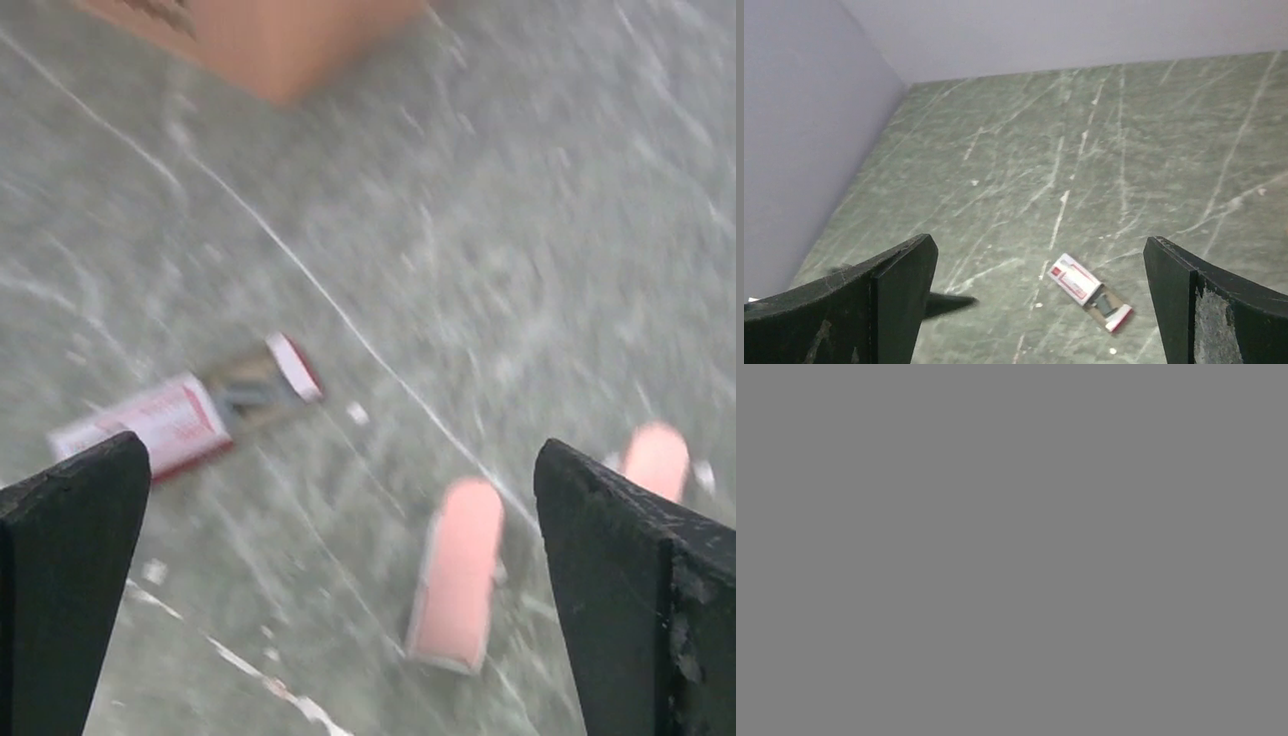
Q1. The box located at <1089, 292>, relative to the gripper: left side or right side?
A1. Right.

